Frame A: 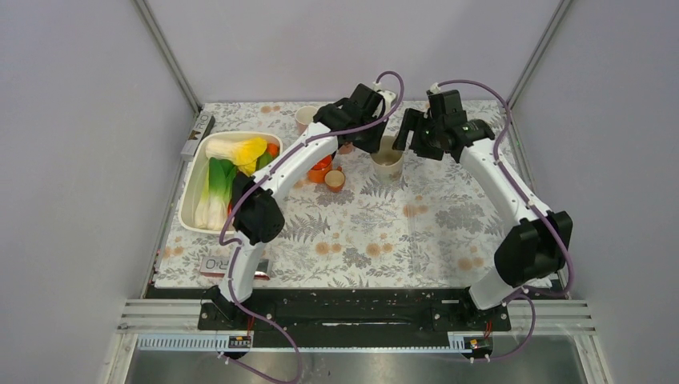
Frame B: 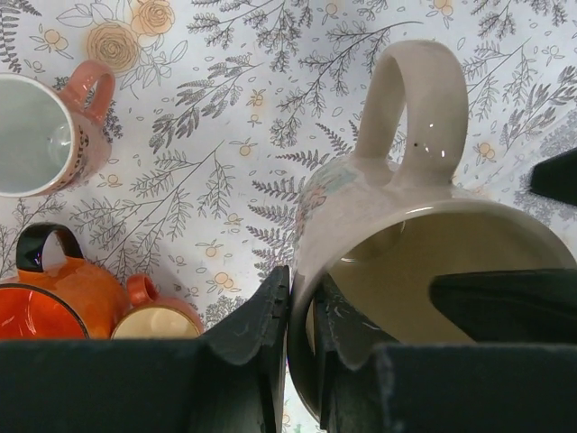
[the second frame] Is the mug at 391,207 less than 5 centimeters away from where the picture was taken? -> no
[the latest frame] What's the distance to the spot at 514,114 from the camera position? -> 33.5 centimeters
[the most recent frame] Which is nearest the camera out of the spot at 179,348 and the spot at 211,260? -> the spot at 179,348
